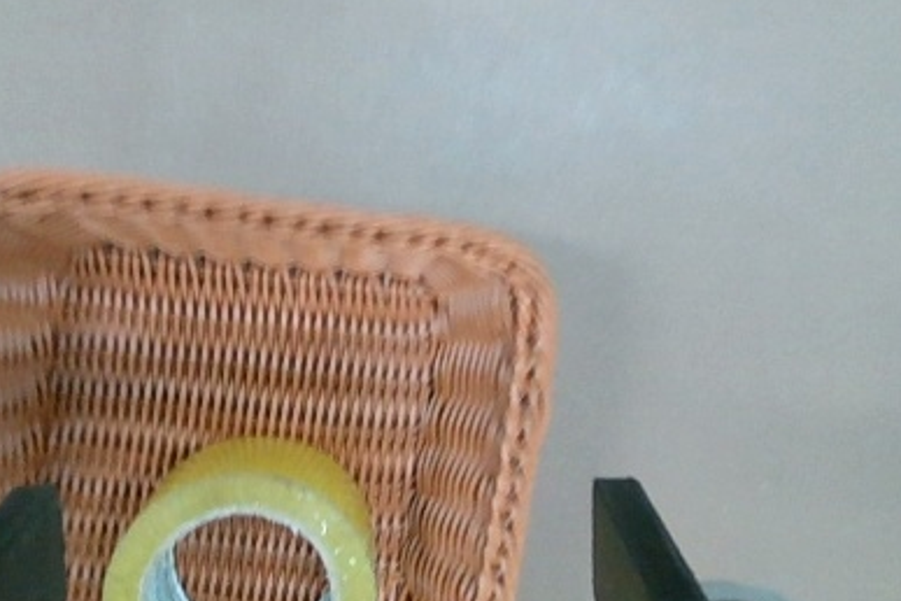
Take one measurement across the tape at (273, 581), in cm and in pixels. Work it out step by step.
Physical size: about 11.0 cm
Opposite edges: (105, 581), (375, 581)
Size in the image = 375 - 105 = 270 px
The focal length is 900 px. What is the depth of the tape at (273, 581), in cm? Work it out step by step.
Depth = focal length * physical size / size in the image = 900 * 11.0 / 270 = 36.7 cm
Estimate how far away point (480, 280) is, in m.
0.368
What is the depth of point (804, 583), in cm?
41.8
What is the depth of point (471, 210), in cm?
40.7
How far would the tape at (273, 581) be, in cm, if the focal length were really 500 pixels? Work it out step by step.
Depth = focal length * physical size / size in the image = 500 * 11.0 / 270 = 20.4 cm
